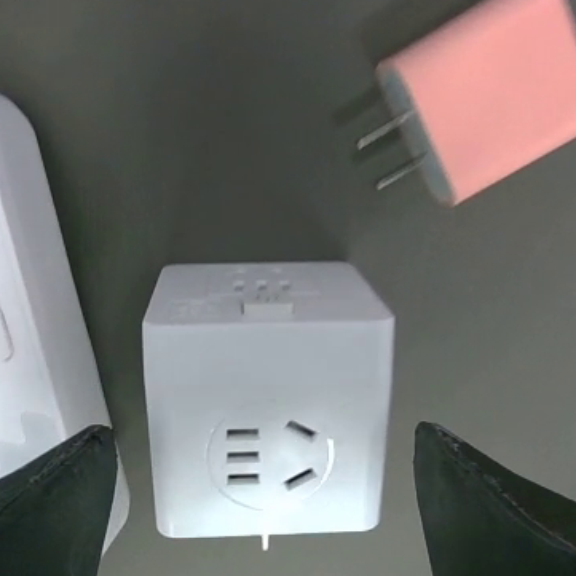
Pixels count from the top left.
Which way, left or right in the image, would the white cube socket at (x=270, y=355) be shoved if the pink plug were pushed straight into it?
Left

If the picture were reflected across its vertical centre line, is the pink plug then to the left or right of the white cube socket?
Left

